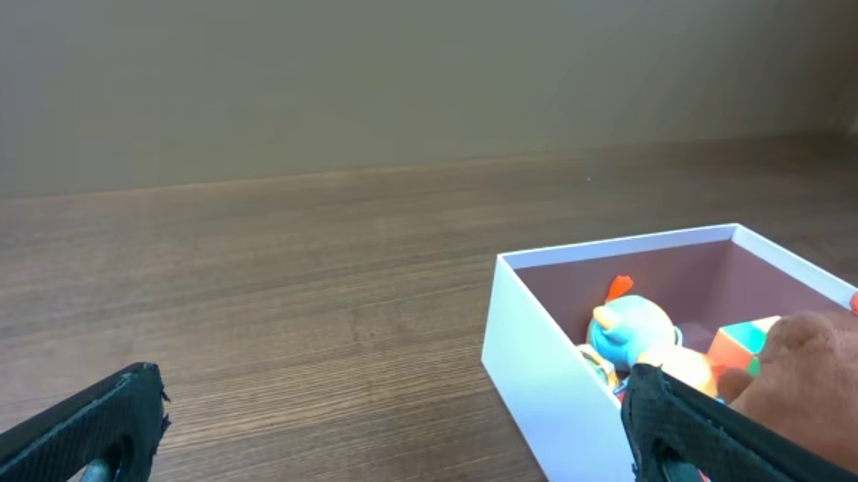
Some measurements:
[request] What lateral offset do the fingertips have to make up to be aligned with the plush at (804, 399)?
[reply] Right: 0.183 metres.
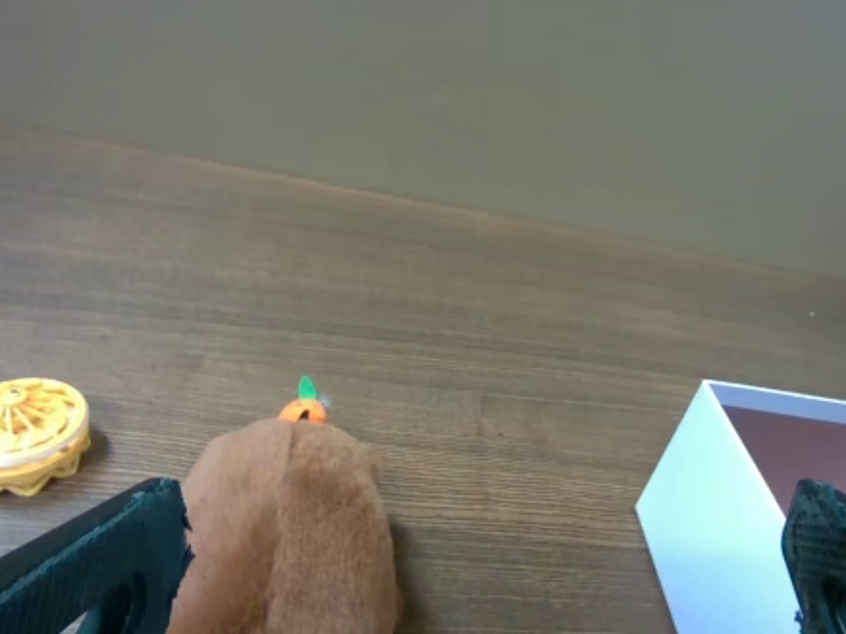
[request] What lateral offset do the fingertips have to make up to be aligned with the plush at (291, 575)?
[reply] Left: 0.057 metres.
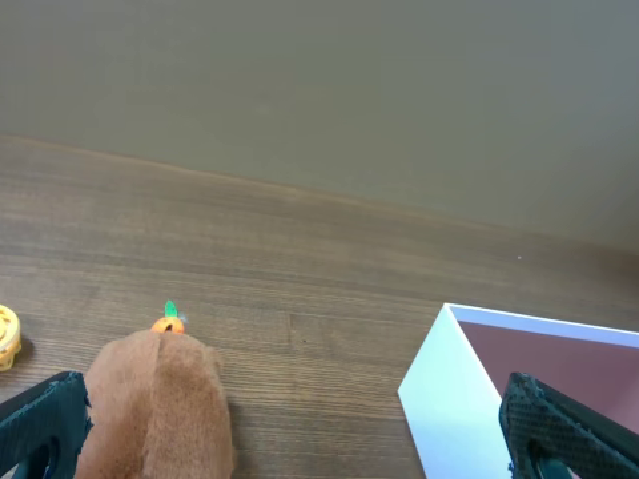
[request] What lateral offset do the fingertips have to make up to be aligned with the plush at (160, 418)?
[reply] Left: 0.059 metres.
